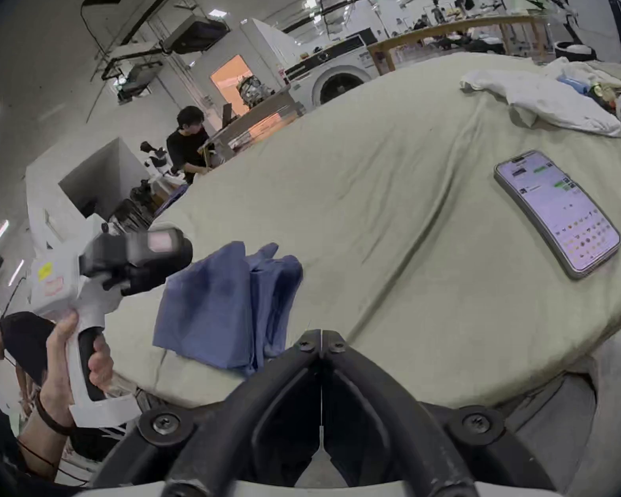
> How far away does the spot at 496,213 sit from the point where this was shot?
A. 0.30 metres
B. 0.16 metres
B.
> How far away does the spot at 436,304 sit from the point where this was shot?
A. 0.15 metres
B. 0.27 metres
A.
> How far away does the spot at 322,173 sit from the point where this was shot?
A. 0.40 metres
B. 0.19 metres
A.
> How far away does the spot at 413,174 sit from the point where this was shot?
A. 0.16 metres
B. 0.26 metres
B.
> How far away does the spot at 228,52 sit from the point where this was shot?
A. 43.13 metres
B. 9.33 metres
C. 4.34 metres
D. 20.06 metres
C.
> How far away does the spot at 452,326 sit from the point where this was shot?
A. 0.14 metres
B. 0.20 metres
A.
